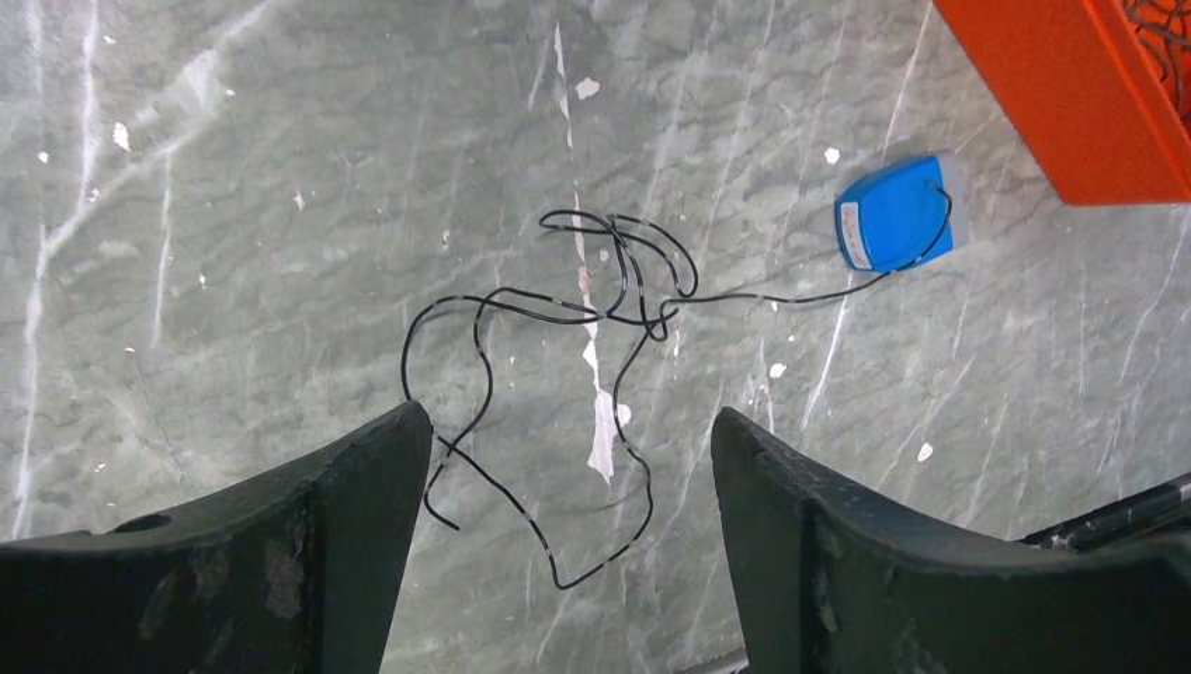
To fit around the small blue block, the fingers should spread 5.7cm.
